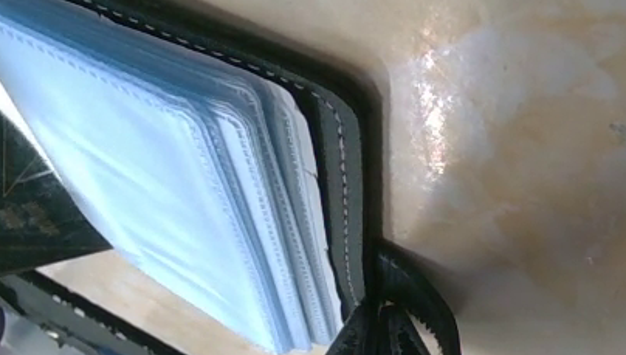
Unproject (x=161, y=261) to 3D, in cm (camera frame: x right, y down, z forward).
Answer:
(-3.6, 2.0, 16.5)

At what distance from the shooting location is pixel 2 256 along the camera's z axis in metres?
0.18

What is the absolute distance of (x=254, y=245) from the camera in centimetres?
12.7

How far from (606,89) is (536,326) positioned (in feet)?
0.19

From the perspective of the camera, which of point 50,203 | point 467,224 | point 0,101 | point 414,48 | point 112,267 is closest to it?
point 414,48

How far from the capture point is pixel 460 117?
0.09 meters

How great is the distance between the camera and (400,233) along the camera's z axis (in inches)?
4.65

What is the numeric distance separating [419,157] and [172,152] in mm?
42

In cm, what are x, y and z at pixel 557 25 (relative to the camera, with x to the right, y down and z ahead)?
(2.5, -1.6, 6.7)

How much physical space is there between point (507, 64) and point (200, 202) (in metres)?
0.07

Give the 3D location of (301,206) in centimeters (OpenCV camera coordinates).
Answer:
(-0.2, 0.5, 11.4)

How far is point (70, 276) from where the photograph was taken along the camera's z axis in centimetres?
33.2

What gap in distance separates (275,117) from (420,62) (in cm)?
2.5

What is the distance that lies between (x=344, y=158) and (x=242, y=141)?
0.60 inches

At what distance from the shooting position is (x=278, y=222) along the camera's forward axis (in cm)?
11.8

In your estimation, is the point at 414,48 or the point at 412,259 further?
the point at 412,259

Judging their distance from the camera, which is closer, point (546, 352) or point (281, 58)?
point (281, 58)

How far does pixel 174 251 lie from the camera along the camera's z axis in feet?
0.51

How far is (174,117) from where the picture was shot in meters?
0.10

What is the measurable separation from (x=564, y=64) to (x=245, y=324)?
0.12m

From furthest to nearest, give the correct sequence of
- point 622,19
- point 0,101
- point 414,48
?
point 0,101, point 414,48, point 622,19

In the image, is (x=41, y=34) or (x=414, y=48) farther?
(x=41, y=34)

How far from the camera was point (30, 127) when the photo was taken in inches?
5.74
